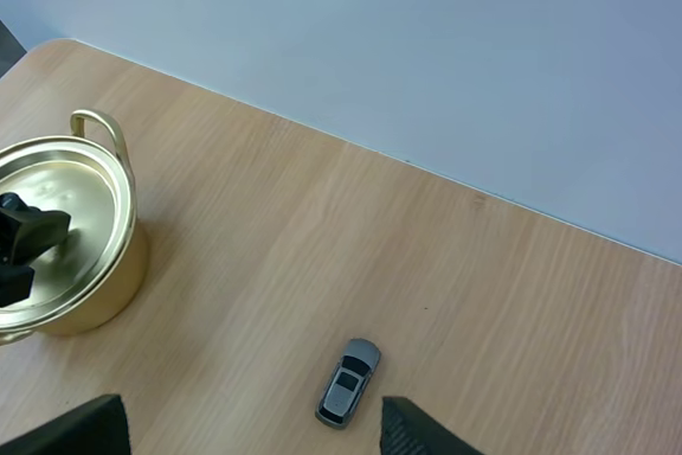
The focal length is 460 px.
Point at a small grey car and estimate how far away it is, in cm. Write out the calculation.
Pixel: (359, 360)
Edges: (328, 425), (367, 341)
Size in the image = √((367 − 328)² + (425 − 341)²) = 93 px
Real size ≈ 6.6 cm
Depth = focal length × real size / size in the image = 460 × 6.6 / 93 = 32.6 cm
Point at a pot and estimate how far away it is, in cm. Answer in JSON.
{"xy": [88, 277], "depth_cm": 32.7}
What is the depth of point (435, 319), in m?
0.354
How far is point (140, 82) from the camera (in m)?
0.508
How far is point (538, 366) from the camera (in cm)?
33.0
